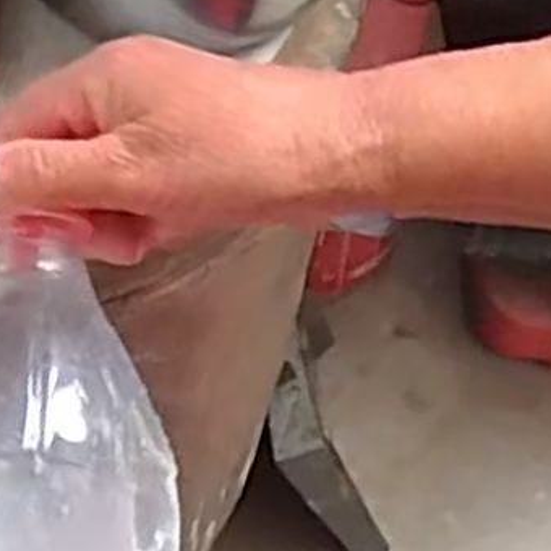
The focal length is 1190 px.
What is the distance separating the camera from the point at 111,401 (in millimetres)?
358

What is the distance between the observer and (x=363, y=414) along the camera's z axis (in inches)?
55.74

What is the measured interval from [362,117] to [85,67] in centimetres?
8.9

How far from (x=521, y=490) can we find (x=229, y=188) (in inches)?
43.98

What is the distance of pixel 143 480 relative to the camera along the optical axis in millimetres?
356

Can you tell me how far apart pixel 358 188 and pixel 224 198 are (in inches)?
1.60

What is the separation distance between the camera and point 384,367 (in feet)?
4.722

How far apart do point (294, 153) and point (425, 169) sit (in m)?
0.039

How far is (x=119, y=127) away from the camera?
1.193 ft

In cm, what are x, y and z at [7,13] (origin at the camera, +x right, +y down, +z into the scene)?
(-13.9, -13.6, 60.8)

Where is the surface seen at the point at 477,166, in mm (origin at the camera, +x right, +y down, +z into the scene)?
(59, -33, 356)

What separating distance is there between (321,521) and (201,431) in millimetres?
451

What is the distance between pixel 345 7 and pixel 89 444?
1.288 ft

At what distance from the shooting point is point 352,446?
140.2 centimetres

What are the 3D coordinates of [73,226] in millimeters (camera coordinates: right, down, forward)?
(-65, -16, 381)

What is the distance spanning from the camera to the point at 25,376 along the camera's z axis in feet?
1.120

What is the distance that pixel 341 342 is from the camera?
1428mm

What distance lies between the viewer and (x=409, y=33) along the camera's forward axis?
116.2 centimetres
